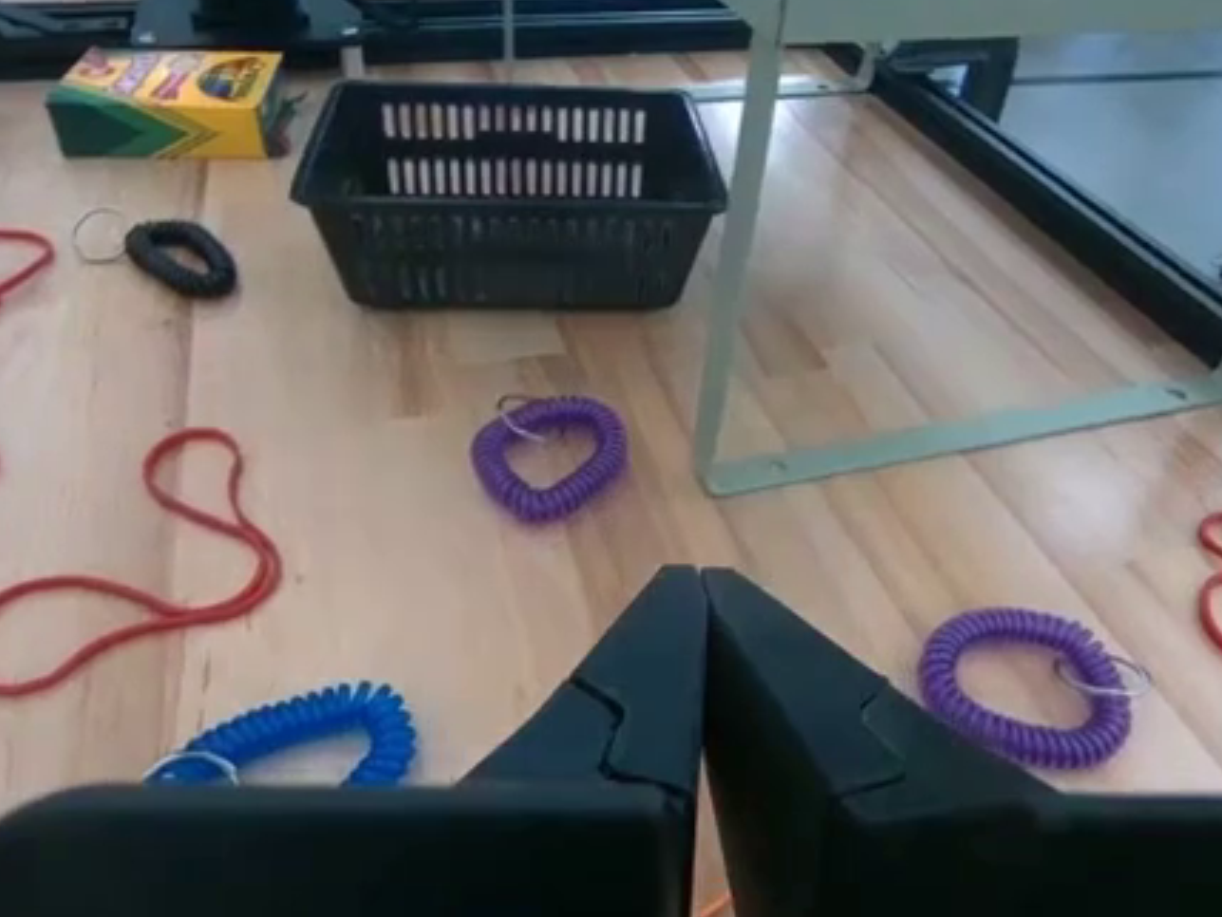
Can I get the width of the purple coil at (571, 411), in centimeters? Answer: ~5.1 centimeters
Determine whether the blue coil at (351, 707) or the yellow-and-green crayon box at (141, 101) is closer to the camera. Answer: the blue coil
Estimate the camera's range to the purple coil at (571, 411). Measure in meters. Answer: ~0.315 meters
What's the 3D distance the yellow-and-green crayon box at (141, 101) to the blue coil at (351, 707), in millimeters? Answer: ~351 millimeters
